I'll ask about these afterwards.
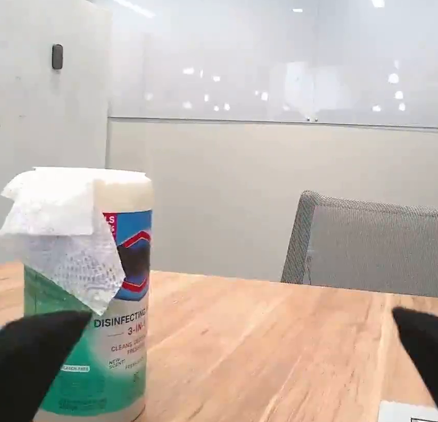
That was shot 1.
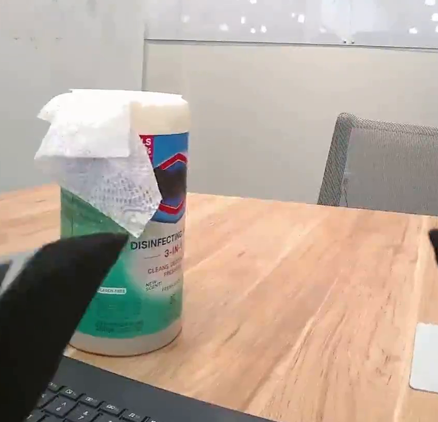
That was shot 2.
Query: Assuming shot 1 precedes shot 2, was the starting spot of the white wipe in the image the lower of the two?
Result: yes
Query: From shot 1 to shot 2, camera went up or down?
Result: down
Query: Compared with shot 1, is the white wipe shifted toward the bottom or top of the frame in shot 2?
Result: top
